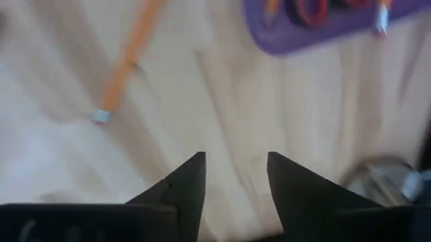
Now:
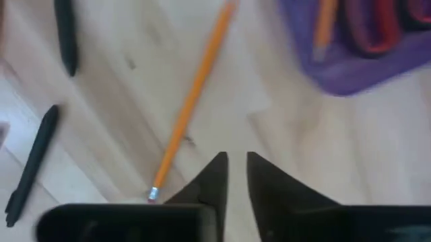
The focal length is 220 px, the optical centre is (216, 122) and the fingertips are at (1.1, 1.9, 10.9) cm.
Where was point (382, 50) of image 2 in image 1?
[315, 21]
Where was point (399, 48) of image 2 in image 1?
[328, 22]
